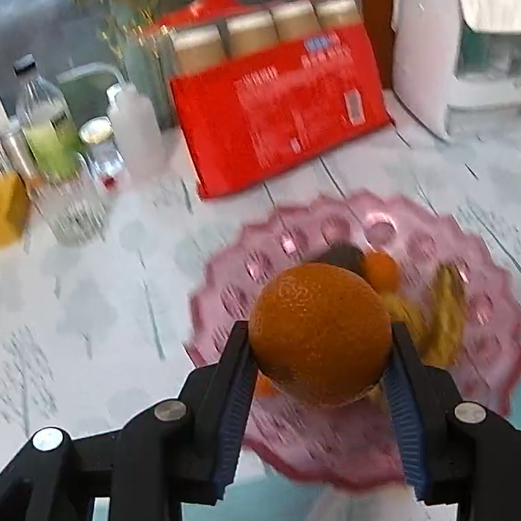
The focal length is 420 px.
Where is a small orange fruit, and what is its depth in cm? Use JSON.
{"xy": [317, 324], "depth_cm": 9.6}
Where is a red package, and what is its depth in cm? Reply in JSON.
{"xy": [253, 117], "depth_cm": 45.8}
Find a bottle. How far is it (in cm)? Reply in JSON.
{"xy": [43, 111], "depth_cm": 44.7}
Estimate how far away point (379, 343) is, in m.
0.10
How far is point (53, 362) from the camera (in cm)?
35.0
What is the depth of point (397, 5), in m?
0.54
